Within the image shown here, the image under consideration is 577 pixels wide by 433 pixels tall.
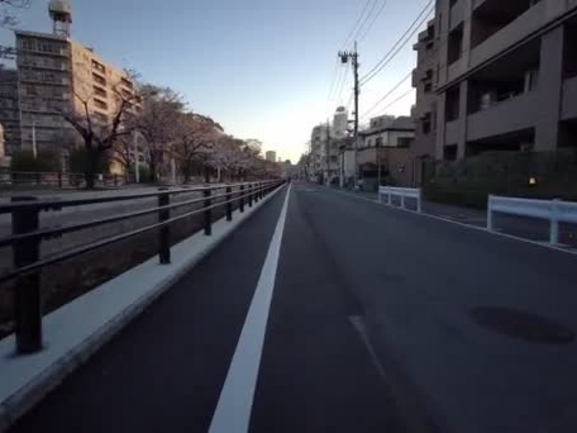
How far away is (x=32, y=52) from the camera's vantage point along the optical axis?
64829 mm

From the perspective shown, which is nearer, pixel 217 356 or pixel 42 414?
pixel 42 414

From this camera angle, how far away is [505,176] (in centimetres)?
1583

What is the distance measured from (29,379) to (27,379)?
0.02 m

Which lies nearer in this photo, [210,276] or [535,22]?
[210,276]

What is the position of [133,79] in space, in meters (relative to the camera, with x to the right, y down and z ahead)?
(-14.65, -12.95, 34.50)

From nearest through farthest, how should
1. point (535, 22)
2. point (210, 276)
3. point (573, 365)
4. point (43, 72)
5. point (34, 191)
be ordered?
point (573, 365) → point (210, 276) → point (535, 22) → point (34, 191) → point (43, 72)

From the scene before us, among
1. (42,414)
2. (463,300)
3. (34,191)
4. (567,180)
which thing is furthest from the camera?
(34,191)

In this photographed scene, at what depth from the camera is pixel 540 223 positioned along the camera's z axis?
38.5 ft

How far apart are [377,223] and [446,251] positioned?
14.3 feet

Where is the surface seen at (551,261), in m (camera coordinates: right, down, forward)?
(4.30, 0.74, 6.07)

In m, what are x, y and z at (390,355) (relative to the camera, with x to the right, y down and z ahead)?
(0.79, 1.08, 2.87)

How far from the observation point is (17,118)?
69.7m

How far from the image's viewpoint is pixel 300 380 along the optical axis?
8.19 feet

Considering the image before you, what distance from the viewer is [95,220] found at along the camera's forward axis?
3566 mm

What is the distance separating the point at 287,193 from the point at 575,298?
108 feet

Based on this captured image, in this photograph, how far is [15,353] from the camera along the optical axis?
2.55m

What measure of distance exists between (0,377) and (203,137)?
55.0 metres

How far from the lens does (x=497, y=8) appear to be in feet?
69.3

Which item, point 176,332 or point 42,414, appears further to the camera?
point 176,332

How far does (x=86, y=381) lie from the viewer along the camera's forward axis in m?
2.43

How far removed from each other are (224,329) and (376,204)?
1735cm

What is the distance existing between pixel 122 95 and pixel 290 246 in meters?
33.6
